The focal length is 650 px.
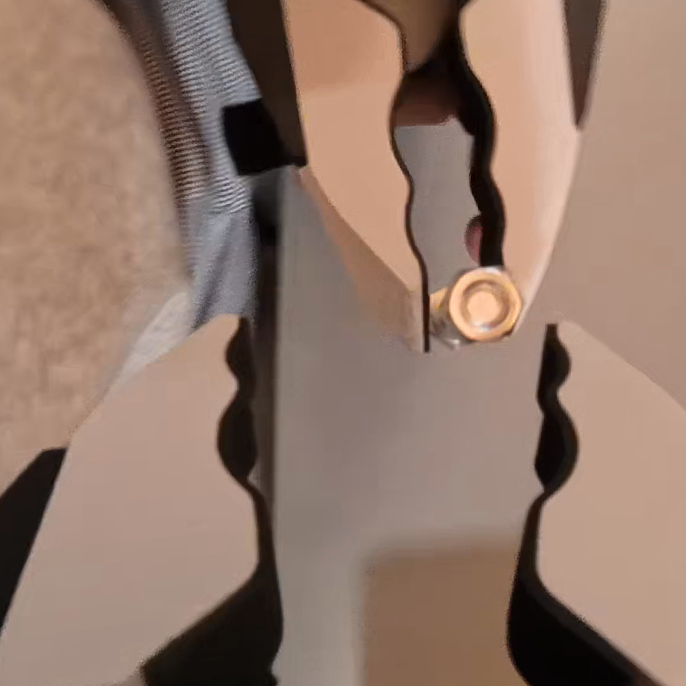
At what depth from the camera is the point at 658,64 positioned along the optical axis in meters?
0.277

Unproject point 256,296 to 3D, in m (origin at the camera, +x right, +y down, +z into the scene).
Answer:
(-0.045, -0.025, 0.364)

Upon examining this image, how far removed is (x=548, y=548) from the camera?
75 mm

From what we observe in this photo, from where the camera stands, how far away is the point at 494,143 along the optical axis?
0.163 meters

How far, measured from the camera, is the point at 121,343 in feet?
0.847

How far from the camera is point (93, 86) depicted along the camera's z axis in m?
0.278

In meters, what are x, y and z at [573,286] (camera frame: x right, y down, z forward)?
(0.104, -0.025, 0.282)

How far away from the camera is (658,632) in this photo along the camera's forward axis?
0.213 ft

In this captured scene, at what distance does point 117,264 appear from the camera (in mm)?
265

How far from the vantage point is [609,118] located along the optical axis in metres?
0.279

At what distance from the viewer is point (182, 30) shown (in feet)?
1.131

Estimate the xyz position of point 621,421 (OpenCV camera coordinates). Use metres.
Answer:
(0.043, 0.012, 0.095)
